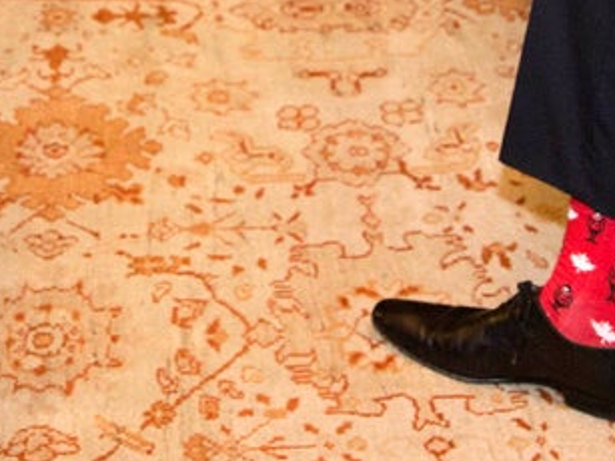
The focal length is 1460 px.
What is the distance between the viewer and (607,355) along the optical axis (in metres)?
1.74

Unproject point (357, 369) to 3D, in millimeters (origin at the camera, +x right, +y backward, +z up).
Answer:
(63, -1827, -174)

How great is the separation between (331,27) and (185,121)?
38 cm

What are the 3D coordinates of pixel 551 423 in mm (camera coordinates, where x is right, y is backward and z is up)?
(293, -1758, -232)

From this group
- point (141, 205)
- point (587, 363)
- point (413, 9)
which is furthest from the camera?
point (413, 9)

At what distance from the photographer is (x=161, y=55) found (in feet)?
7.93

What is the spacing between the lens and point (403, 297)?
1939 mm

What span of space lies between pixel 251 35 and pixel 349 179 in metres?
0.44

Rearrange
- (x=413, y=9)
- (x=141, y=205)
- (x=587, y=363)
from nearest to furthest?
(x=587, y=363)
(x=141, y=205)
(x=413, y=9)

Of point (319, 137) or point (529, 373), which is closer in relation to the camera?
point (529, 373)

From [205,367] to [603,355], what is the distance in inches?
19.1

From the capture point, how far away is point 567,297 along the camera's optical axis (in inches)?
68.9

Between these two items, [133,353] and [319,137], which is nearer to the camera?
[133,353]

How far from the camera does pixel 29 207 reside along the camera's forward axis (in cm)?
207

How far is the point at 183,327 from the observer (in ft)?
6.16

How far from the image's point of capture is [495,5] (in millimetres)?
2555

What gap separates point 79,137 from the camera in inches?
87.2

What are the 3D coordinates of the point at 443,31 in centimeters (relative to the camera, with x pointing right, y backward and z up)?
(23, -249, 33)

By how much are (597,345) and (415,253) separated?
35 centimetres

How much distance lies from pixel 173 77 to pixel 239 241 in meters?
0.44

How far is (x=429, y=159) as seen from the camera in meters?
2.20

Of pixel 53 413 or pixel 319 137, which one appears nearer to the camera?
pixel 53 413

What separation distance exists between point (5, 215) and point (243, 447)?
22.4 inches
